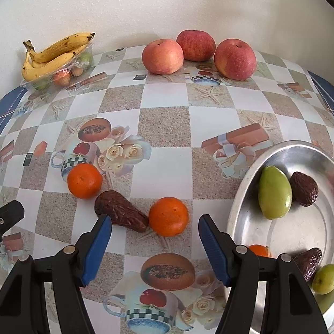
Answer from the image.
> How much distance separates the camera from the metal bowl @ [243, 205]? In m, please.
0.13 m
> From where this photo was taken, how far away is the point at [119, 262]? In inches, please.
5 in
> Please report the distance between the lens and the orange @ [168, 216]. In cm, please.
13 cm
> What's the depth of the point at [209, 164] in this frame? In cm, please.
18 cm
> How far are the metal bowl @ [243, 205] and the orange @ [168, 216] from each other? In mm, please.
68 mm
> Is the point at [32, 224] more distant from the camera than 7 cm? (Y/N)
Y
